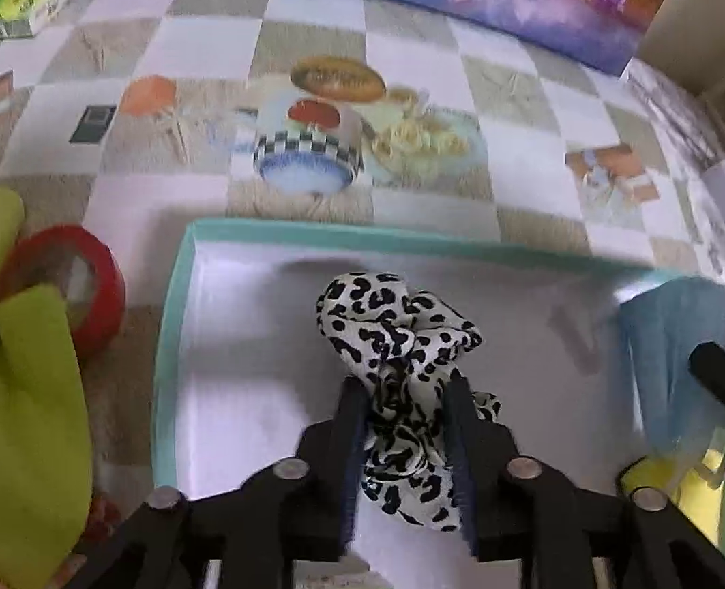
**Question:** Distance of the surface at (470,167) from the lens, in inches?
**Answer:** Approx. 8.5 inches

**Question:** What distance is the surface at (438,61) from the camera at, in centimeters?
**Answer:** Approx. 24.2 centimeters

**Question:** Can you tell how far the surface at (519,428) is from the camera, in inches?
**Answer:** Approx. 6.7 inches

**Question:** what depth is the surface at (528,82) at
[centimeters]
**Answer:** Approx. 26.0 centimeters

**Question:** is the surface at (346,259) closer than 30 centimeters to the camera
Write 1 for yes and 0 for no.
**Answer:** 1

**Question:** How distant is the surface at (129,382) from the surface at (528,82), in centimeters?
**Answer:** Approx. 30.6 centimeters

